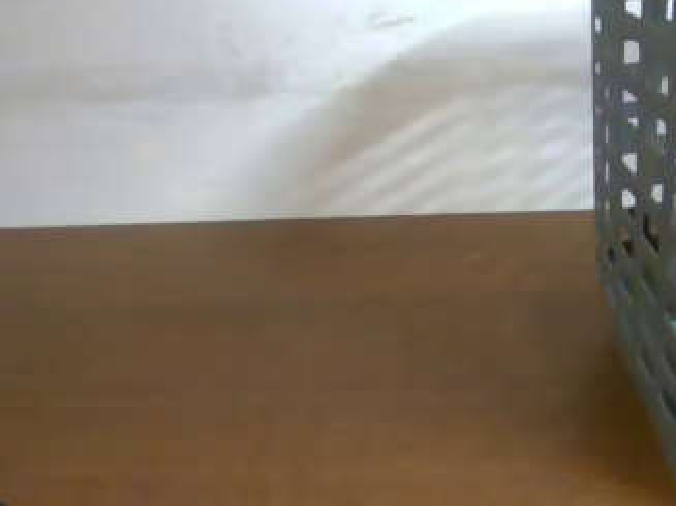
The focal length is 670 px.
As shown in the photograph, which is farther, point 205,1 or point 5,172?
point 5,172

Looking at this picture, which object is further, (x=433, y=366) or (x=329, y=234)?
(x=329, y=234)

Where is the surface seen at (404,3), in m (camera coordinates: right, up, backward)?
(0.055, 0.201, -0.554)

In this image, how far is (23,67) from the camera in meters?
0.623

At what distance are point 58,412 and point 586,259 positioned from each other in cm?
39.1

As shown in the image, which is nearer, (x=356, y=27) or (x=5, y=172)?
(x=356, y=27)

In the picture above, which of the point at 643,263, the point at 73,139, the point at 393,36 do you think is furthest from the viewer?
the point at 73,139

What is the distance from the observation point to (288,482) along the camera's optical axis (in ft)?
1.105

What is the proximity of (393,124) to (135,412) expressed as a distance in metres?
0.333

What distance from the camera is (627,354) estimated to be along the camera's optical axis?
0.387 m

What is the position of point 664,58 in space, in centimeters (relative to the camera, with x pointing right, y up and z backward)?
(12.5, 7.5, -25.2)

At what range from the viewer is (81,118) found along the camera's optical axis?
638 mm

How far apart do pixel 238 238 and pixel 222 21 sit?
0.601ft

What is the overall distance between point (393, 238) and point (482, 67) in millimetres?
163

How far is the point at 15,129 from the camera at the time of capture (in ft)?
2.134

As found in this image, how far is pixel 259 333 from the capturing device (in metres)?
0.469

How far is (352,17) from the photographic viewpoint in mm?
566

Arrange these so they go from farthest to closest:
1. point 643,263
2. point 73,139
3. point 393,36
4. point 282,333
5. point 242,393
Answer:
point 73,139 → point 393,36 → point 282,333 → point 242,393 → point 643,263

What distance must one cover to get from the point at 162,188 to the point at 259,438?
0.352 meters

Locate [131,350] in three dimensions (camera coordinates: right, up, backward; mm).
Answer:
(-139, -67, -466)

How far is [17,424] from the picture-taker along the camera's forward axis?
404 millimetres

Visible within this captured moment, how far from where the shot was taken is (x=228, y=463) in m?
0.355

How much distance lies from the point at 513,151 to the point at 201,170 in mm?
287
